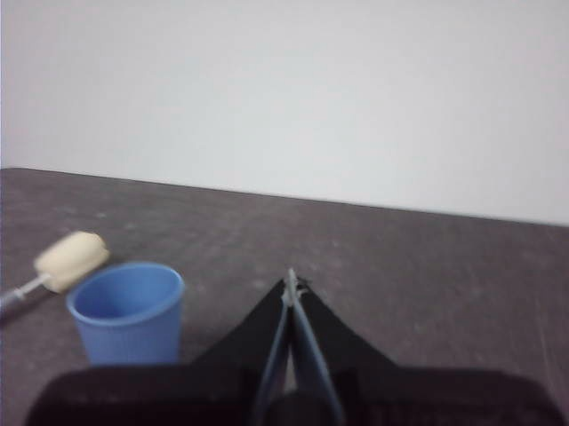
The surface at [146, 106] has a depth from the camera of 82.0 centimetres.
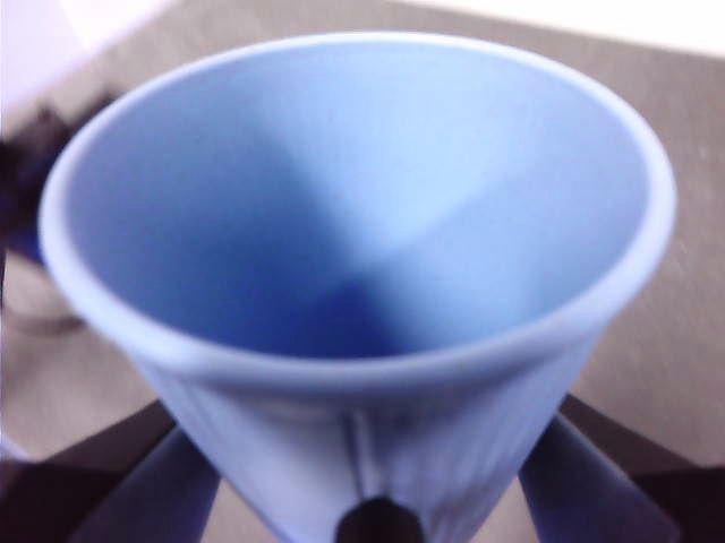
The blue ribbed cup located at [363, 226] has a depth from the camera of 12.7 centimetres.
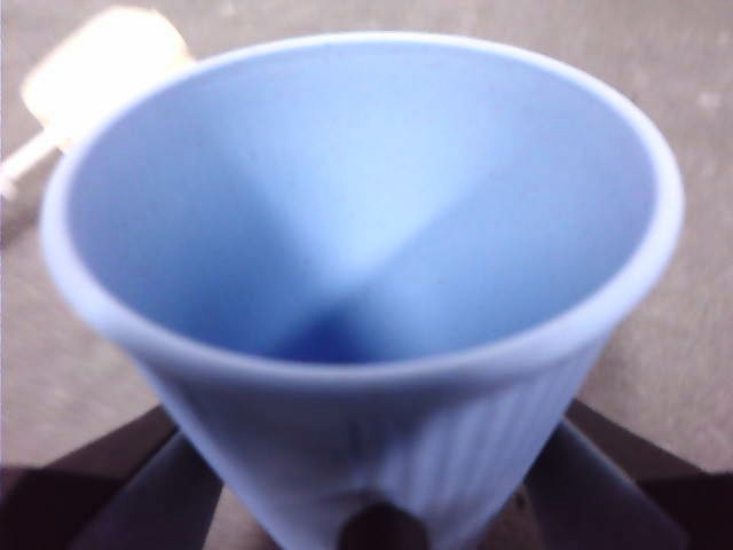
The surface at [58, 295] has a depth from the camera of 21.1 centimetres.
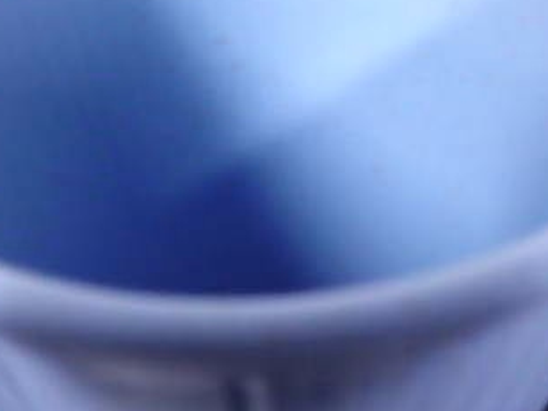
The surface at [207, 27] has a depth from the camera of 11.8 centimetres.
